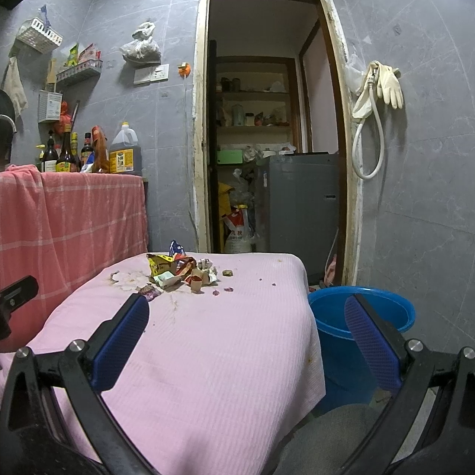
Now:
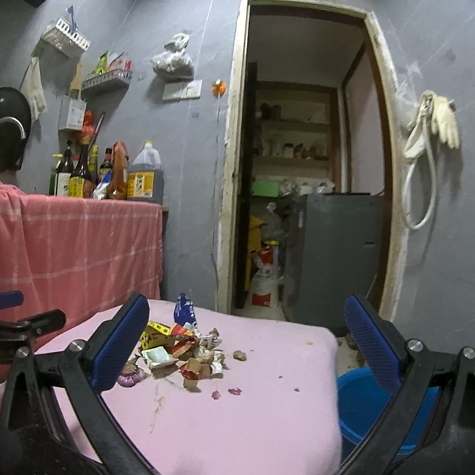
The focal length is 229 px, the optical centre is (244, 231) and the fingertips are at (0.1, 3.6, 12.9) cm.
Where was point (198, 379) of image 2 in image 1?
[201, 281]
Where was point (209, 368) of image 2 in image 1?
[208, 277]
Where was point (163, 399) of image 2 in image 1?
[178, 301]
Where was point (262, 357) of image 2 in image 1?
[244, 271]
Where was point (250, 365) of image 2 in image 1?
[236, 277]
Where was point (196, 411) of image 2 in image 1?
[203, 305]
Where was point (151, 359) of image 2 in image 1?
[162, 280]
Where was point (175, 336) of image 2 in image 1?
[177, 261]
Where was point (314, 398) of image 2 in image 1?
[287, 288]
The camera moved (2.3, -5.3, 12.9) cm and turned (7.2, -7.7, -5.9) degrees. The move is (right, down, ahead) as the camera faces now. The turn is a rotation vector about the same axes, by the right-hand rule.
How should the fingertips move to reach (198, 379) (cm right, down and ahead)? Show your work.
In image 1: (201, 281)
Lens distortion: too large to triangulate
Depth ≈ 22.6 cm
Right of the camera ≈ -5.4 cm
Down from the camera ≈ 17.5 cm
Offset = (right, down, depth) - fingertips = (-5.4, 17.5, 22.6) - (0.1, 3.6, 12.9) = (-5.5, 13.9, 9.7) cm
If I closed now, would that point be between the fingertips? no
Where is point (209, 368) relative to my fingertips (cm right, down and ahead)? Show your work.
In image 1: (208, 277)
Lens distortion: too large to triangulate
Depth ≈ 25.3 cm
Right of the camera ≈ -4.4 cm
Down from the camera ≈ 17.6 cm
Offset = (right, down, depth) - fingertips = (-4.4, 17.6, 25.3) - (0.1, 3.6, 12.9) = (-4.5, 14.0, 12.4) cm
If I closed now, would that point be between the fingertips? no
